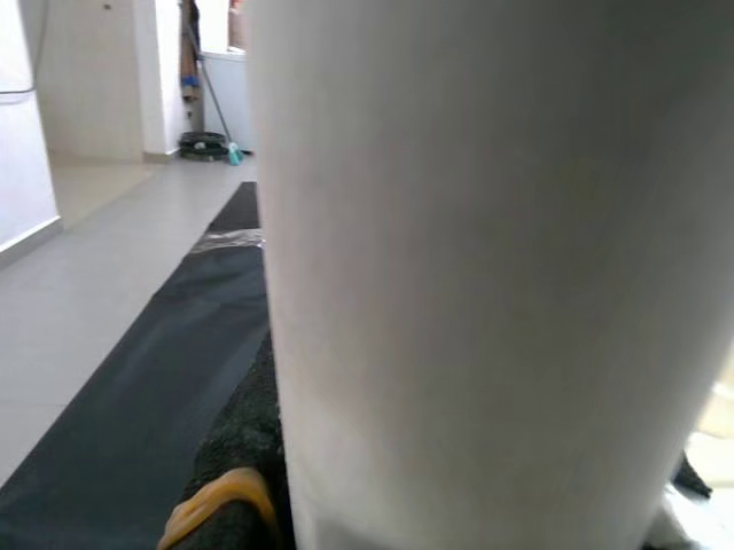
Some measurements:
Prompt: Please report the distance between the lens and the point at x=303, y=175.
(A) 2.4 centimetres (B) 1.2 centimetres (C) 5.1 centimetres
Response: (C)

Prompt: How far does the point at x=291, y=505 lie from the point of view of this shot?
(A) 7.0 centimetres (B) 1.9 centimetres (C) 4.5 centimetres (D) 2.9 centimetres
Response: (A)

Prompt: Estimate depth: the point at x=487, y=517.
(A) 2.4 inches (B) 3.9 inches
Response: (A)

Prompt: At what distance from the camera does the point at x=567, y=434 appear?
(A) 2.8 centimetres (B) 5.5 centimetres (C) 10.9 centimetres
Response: (B)

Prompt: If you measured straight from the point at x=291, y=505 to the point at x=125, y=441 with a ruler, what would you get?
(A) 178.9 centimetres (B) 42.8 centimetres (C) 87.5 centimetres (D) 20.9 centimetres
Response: (D)

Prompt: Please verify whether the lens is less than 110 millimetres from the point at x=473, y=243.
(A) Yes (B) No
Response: (A)

